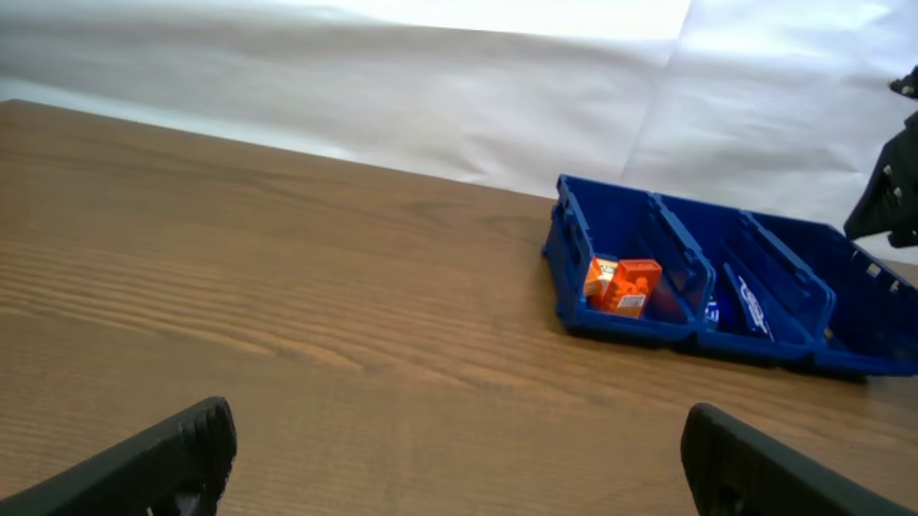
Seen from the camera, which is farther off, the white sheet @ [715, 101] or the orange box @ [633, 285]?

white sheet

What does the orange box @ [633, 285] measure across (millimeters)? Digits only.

35

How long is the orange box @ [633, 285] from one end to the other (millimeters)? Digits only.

50

